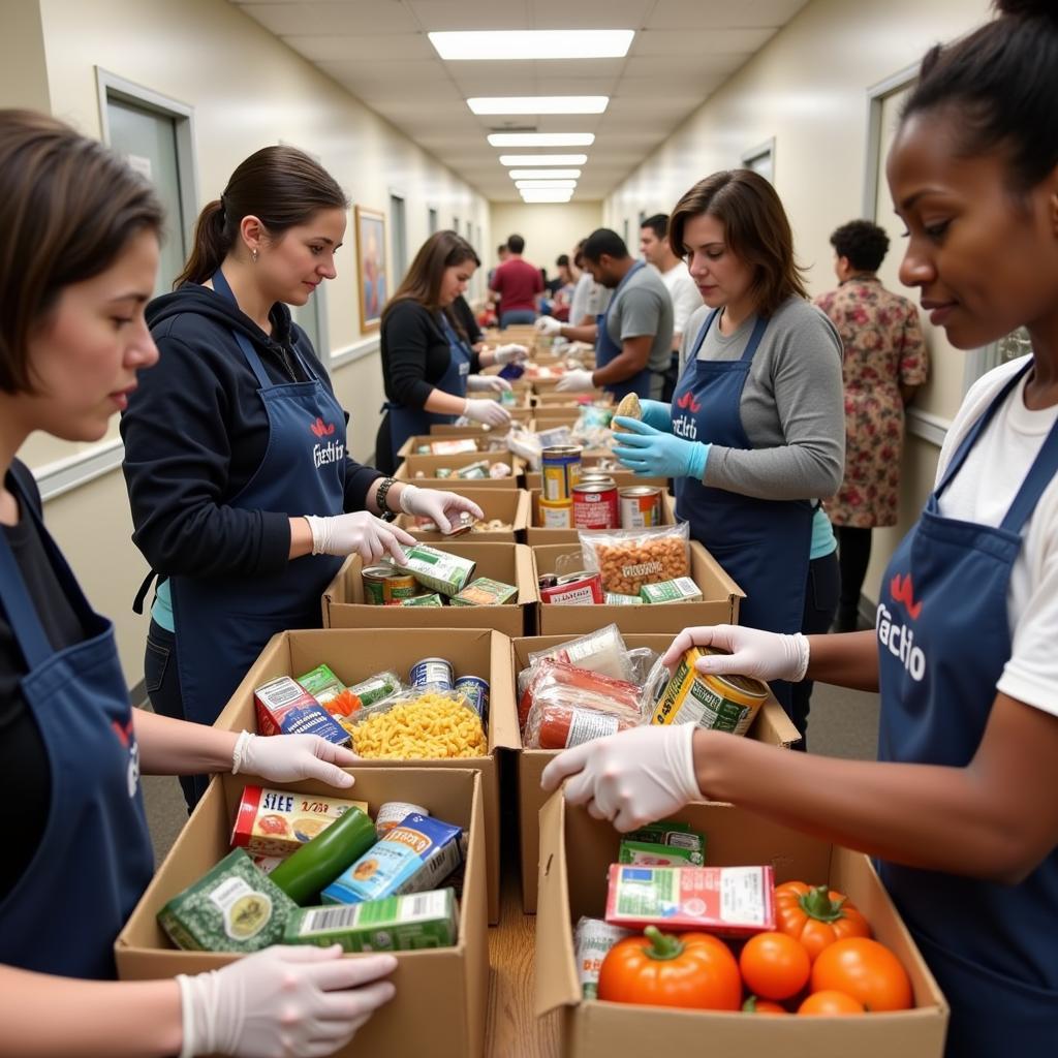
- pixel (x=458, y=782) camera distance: 172 centimeters
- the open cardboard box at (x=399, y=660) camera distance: 216 centimeters
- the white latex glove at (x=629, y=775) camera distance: 153 centimeters
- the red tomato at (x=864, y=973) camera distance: 139 centimeters
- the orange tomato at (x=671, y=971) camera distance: 139 centimeters
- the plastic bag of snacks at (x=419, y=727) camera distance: 187 centimeters
